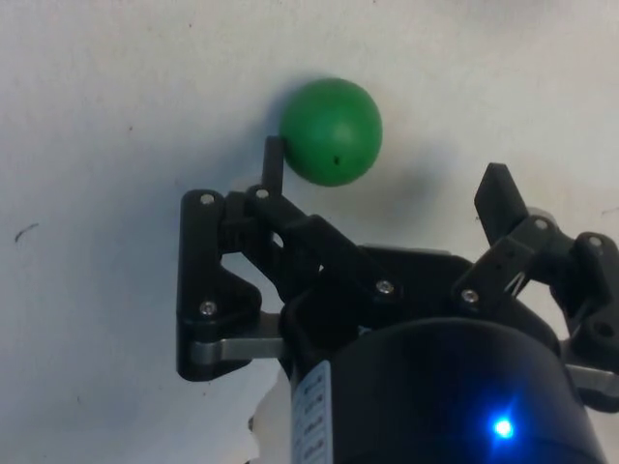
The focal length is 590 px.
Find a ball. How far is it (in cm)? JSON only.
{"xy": [332, 130], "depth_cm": 22.4}
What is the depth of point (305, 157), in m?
0.232
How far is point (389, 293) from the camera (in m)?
0.136
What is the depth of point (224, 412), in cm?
37.8
